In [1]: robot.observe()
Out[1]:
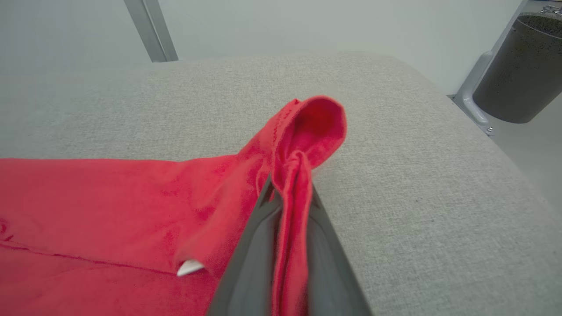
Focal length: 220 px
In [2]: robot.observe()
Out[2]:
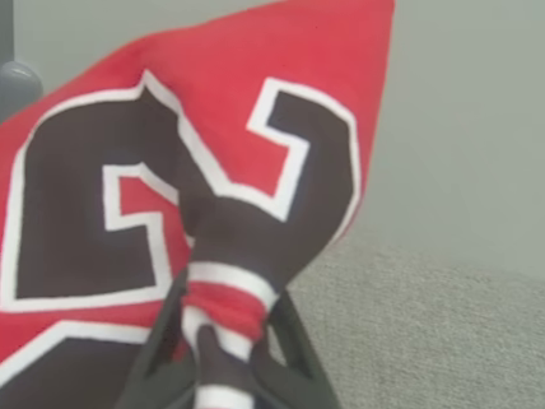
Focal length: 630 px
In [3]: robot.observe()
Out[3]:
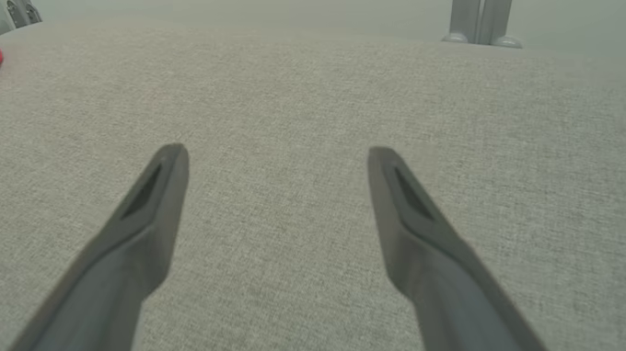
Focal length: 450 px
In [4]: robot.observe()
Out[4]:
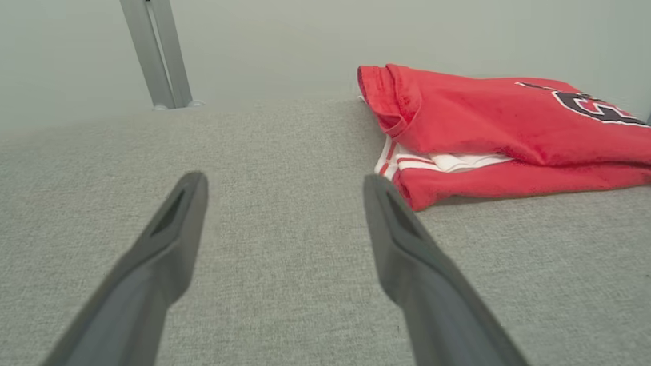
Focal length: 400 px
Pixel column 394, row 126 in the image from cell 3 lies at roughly 11.3 in from the camera.
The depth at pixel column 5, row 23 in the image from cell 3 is 35.9 in.
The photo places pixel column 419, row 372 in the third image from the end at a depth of 9.2 in.
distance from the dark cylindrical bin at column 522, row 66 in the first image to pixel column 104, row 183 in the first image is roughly 44.3 in
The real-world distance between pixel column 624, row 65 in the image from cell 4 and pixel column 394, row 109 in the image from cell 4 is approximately 29.0 in.
